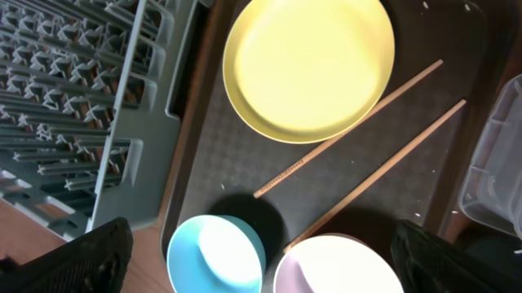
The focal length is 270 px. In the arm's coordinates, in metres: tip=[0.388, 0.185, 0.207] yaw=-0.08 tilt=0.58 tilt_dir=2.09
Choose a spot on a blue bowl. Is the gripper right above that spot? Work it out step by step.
Blue bowl: at (216, 259)
Spot straight below the gripper: (326, 183)
Offset right in the image ≈ -0.137 m
Offset up in the image ≈ -0.101 m
Image right, in the arm's axes = (cos(yaw), sin(yaw)) = (cos(-0.08), sin(-0.08)) = (0.997, -0.080)
Image up, in the arm's axes = (-sin(yaw), cos(yaw)) = (0.080, 0.997)
Move = offset right × image right + offset up × image up = -0.137 × (0.997, -0.080) + (-0.101) × (0.080, 0.997) = (-0.145, -0.090) m
Target = tip + move = (0.388, 0.185) + (-0.145, -0.090) = (0.243, 0.095) m
Distance to move = √((-0.145)² + (-0.090)²) = 0.171 m
Lined up (within 0.02 m)? 0.171 ≥ 0.02, so no
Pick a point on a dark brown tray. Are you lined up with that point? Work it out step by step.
Dark brown tray: at (229, 159)
Spot straight below the gripper: (326, 183)
Offset right in the image ≈ -0.118 m
Offset up in the image ≈ 0.027 m
Image right, in the arm's axes = (cos(yaw), sin(yaw)) = (cos(-0.08), sin(-0.08)) = (0.997, -0.080)
Image up, in the arm's axes = (-sin(yaw), cos(yaw)) = (0.080, 0.997)
Move = offset right × image right + offset up × image up = -0.118 × (0.997, -0.080) + 0.027 × (0.080, 0.997) = (-0.115, 0.036) m
Target = tip + move = (0.388, 0.185) + (-0.115, 0.036) = (0.273, 0.221) m
Distance to move = √((-0.115)² + 0.036²) = 0.121 m
Lined up (within 0.02 m)? 0.121 ≥ 0.02, so no
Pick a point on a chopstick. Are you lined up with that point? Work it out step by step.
Chopstick: at (426, 72)
Spot straight below the gripper: (326, 183)
Offset right in the image ≈ 0.099 m
Offset up in the image ≈ 0.114 m
Image right, in the arm's axes = (cos(yaw), sin(yaw)) = (cos(-0.08), sin(-0.08)) = (0.997, -0.080)
Image up, in the arm's axes = (-sin(yaw), cos(yaw)) = (0.080, 0.997)
Move = offset right × image right + offset up × image up = 0.099 × (0.997, -0.080) + 0.114 × (0.080, 0.997) = (0.108, 0.106) m
Target = tip + move = (0.388, 0.185) + (0.108, 0.106) = (0.496, 0.291) m
Distance to move = √(0.108² + 0.106²) = 0.151 m
Lined up (within 0.02 m)? 0.151 ≥ 0.02, so no
